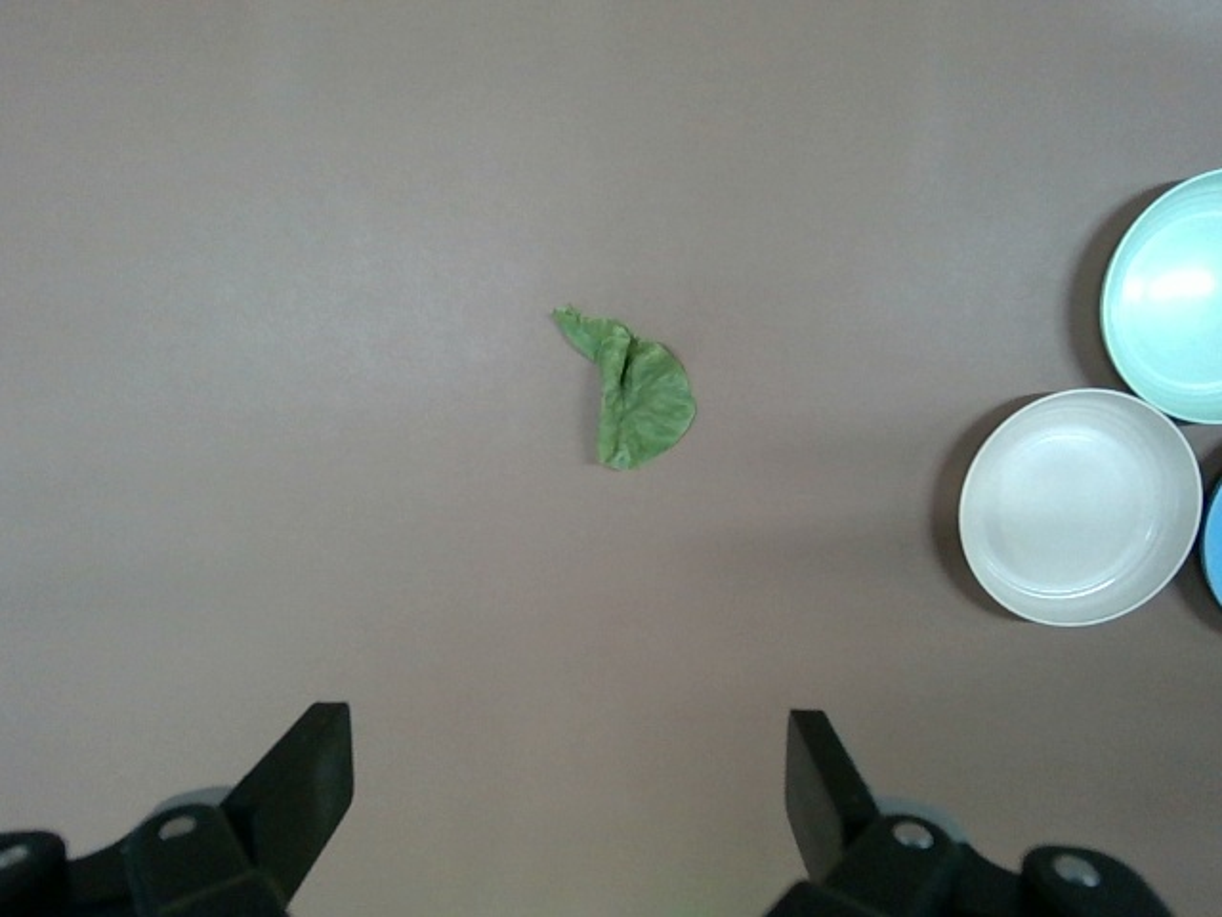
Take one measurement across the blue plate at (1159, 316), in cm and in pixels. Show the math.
True size ≈ 16.7 cm
Opposite edges: (1161, 195), (1161, 409)
Size in the image = 409 - 195 = 214 px
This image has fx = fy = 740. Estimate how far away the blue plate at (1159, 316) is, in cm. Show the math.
Depth = focal length × true size / size in the image = 740 × 16.7 / 214 = 57.7 cm
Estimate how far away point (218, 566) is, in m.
0.642
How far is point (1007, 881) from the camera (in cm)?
10.2
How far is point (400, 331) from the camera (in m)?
0.613
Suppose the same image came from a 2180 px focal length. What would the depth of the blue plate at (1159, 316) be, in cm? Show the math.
Depth = focal length × true size / size in the image = 2180 × 16.7 / 214 = 170.1 cm
